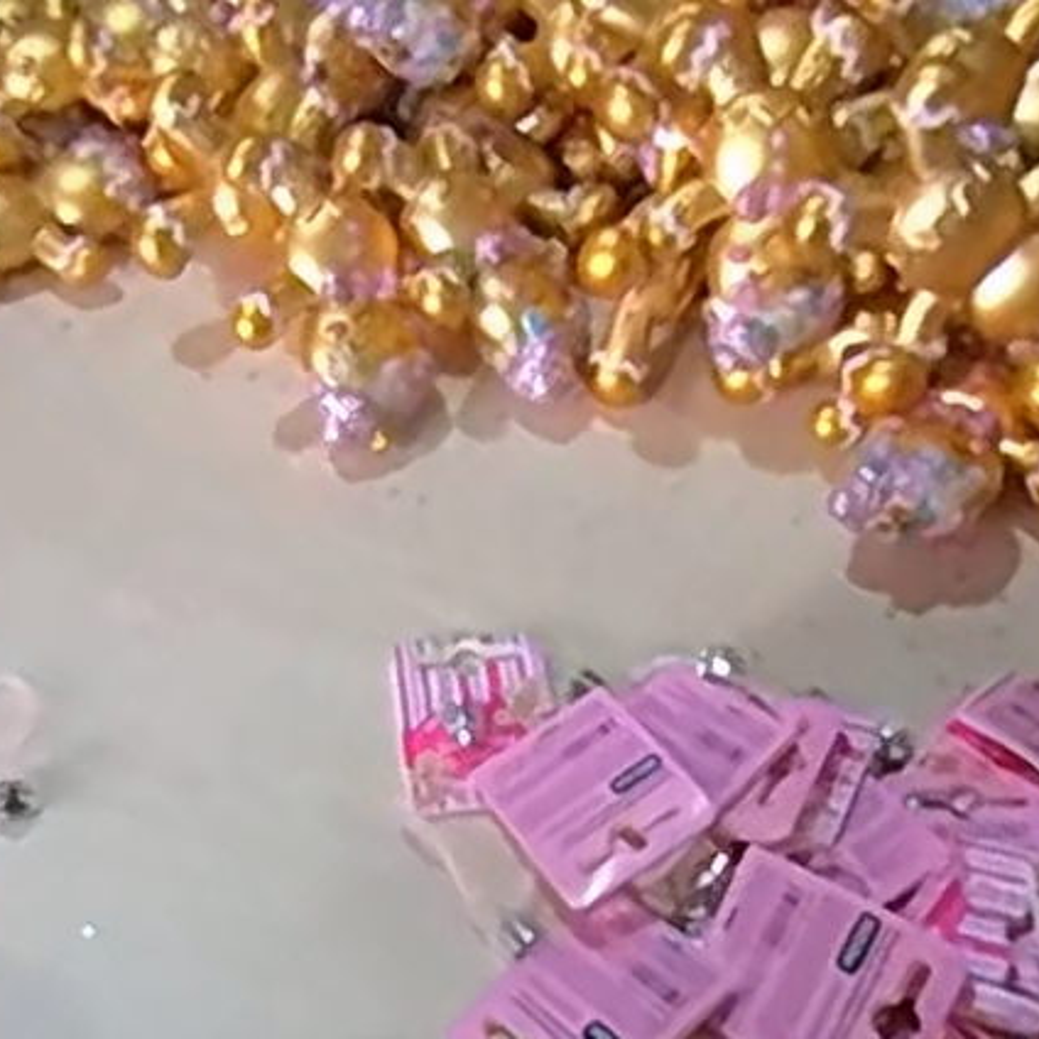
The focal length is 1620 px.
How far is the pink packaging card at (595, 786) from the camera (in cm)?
44.0
